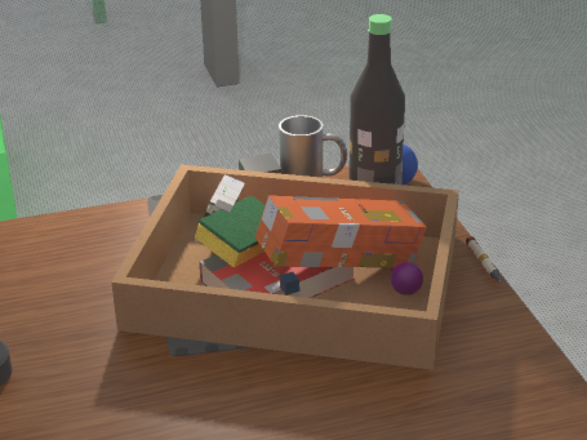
> Quick check: how far is the box at <338, 232> from the ball at <407, 278>? (in meters) Answer in a sentence.
The Euclidean distance from the box at <338, 232> to the ball at <407, 278> measures 0.1 m.
> Who's farther from the camera here, the box at <338, 232> or pixel <532, 220>? Answer in a sentence.
Of the box at <338, 232> and pixel <532, 220>, the one farther from the camera is pixel <532, 220>.
> What's the spatial distance between the bottle at <377, 112> and the sponge at <232, 231>? (in meters) Answer in a sentence.
The direct distance between the bottle at <377, 112> and the sponge at <232, 231> works out to 0.3 m.
> How far do you reckon pixel <327, 352> is from pixel <191, 250>? (in meters) Answer in a sentence.
As the crow flies, pixel <327, 352> to pixel <191, 250> is 0.3 m.
> Depth estimate for the bottle at <377, 112>, please. (in meters) Answer in a sentence.
The bottle at <377, 112> lies at roughly 1.5 m from the camera.
> Is pixel <565, 341> in front of the sponge at <232, 231>, as seen from the camera?
nope
> What's the distance from my viewpoint to pixel <439, 263>? (in meters) Answer in a sentence.
The camera sees pixel <439, 263> at a depth of 1.4 m.
